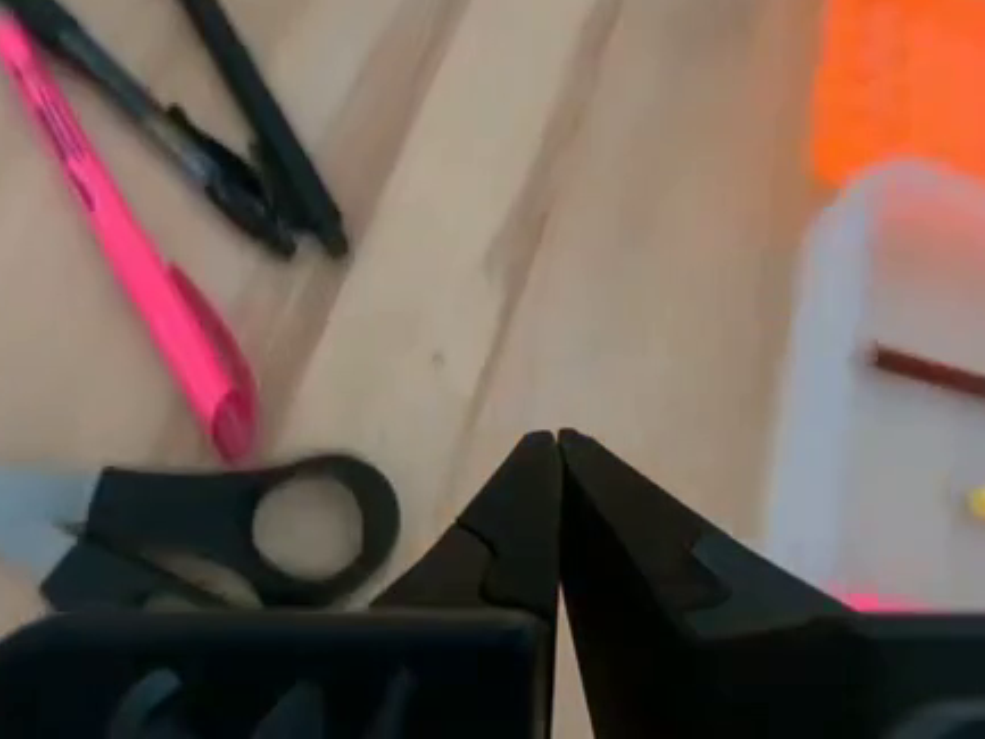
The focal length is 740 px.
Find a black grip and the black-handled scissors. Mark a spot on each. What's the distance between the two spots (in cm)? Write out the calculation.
Black grip: at (176, 512), depth ≈ 17.2 cm
Black-handled scissors: at (71, 524), depth ≈ 17.1 cm
Difference across the image ≈ 2.4 cm
Depth difference = 17.2 − 17.1 = 0.1 cm
Straight-line distance = √(difference across the image² + depth difference²) = √(2.4² + 0.1²) = 2.4 cm
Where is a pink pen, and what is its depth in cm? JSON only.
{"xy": [201, 355], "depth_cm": 18.2}
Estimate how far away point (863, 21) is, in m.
0.270
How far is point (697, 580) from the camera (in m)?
0.062
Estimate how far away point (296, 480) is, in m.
0.184
